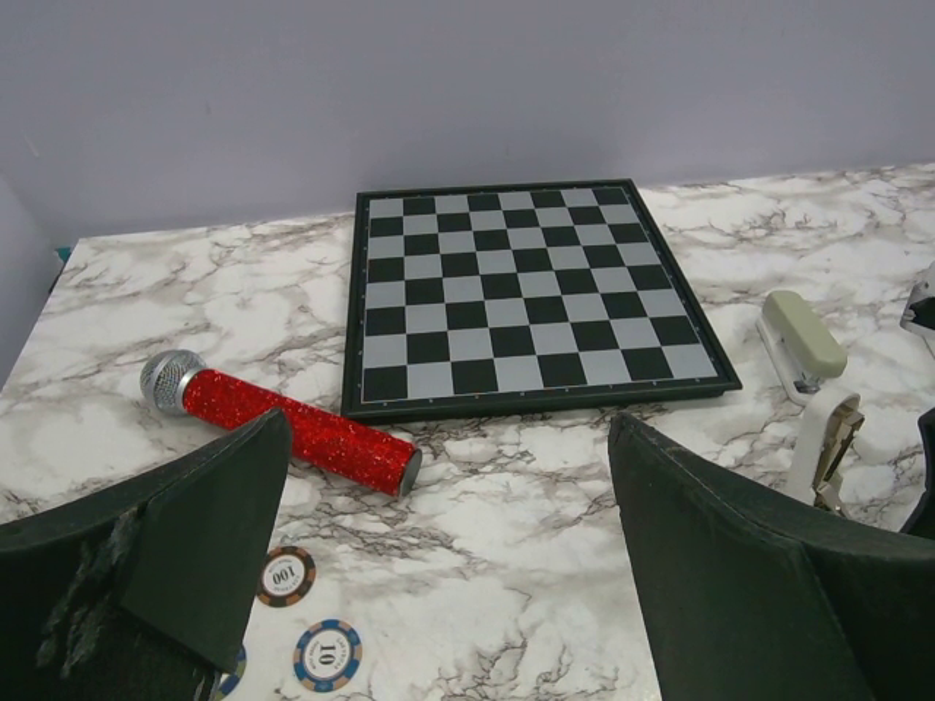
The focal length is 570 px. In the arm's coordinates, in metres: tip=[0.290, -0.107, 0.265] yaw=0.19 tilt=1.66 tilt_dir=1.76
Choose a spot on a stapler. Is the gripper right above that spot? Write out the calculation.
Stapler: pixel (807, 357)
Where the gripper would land: (457, 696)
Error right in the image ≈ 0.271 m
Error up in the image ≈ 0.221 m
Image right, in the arm's axes = (cos(yaw), sin(yaw)) = (cos(0.19), sin(0.19)) = (0.982, 0.189)
Image up, in the arm's axes = (-sin(yaw), cos(yaw)) = (-0.189, 0.982)
Move = error right × image right + error up × image up = 0.271 × (0.982, 0.189) + 0.221 × (-0.189, 0.982) = (0.224, 0.268) m
Target = tip + move = (0.290, -0.107) + (0.224, 0.268) = (0.514, 0.161) m
Length of the move = √(0.224² + 0.268²) = 0.349 m
Lined up (within 0.02 m)? 0.349 ≥ 0.02, so no
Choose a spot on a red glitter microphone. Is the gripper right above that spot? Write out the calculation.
Red glitter microphone: pixel (180, 386)
Where the gripper would land: (457, 696)
Error right in the image ≈ -0.212 m
Error up in the image ≈ 0.197 m
Image right, in the arm's axes = (cos(yaw), sin(yaw)) = (cos(0.19), sin(0.19)) = (0.982, 0.189)
Image up, in the arm's axes = (-sin(yaw), cos(yaw)) = (-0.189, 0.982)
Move = error right × image right + error up × image up = -0.212 × (0.982, 0.189) + 0.197 × (-0.189, 0.982) = (-0.245, 0.153) m
Target = tip + move = (0.290, -0.107) + (-0.245, 0.153) = (0.045, 0.046) m
Length of the move = √((-0.245)² + 0.153²) = 0.289 m
Lined up (within 0.02 m)? 0.289 ≥ 0.02, so no
